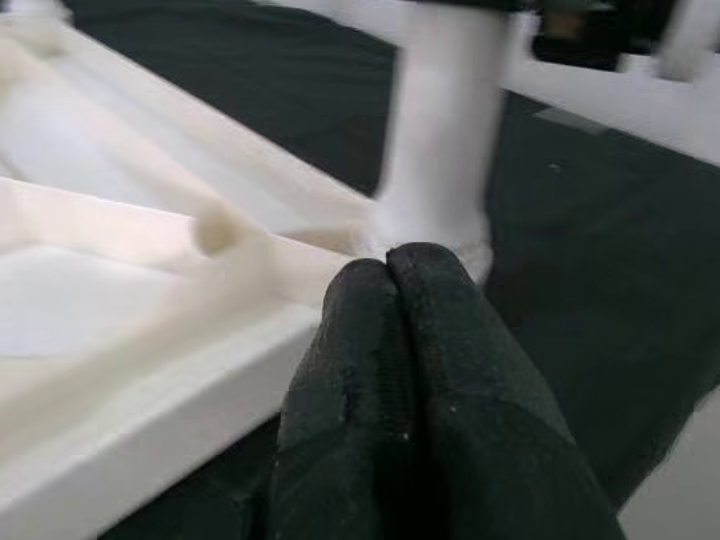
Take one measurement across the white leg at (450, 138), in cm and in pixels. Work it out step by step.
Actual span ≈ 3.9 cm
Endpoints: (390, 127), (494, 147)
Span in the image = √((494 − 390)² + (147 − 127)²) = 106 px
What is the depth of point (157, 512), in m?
0.16
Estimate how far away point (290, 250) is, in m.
0.21
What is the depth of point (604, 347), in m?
0.24
